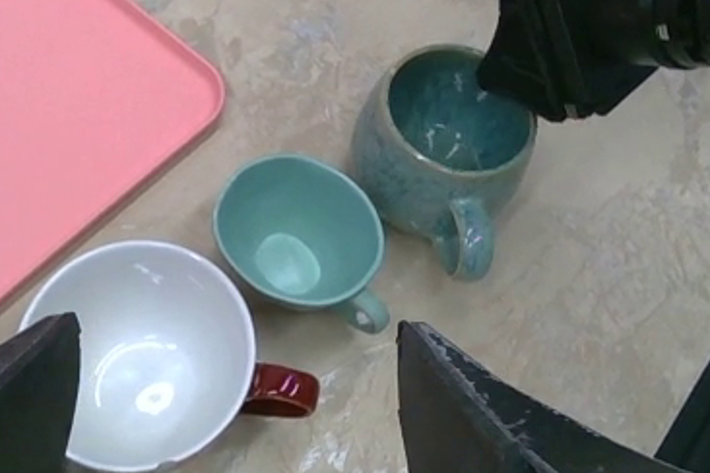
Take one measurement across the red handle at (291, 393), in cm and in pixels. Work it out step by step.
Actual size ≈ 3.3 cm
Endpoints: (252, 388), (319, 397)
Apparent size = √((319 - 252)² + (397 - 388)²) = 68 px
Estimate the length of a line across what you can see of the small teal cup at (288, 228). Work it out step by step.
Actual size ≈ 9.4 cm
Endpoints: (218, 205), (380, 259)
Apparent size = √((380 - 218)² + (259 - 205)²) = 171 px
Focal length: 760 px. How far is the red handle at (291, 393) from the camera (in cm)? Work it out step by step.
Depth = focal length × actual size / apparent size = 760 × 3.3 / 68 = 36.9 cm
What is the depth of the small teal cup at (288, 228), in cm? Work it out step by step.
Depth = focal length × actual size / apparent size = 760 × 9.4 / 171 = 41.8 cm
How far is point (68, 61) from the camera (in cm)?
51.7
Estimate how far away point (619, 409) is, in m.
0.448
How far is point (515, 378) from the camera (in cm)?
45.0
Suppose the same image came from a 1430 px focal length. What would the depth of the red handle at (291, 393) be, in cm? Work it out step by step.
Depth = focal length × actual size / apparent size = 1430 × 3.3 / 68 = 69.4 cm
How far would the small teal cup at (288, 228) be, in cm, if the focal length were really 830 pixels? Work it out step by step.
Depth = focal length × actual size / apparent size = 830 × 9.4 / 171 = 45.6 cm
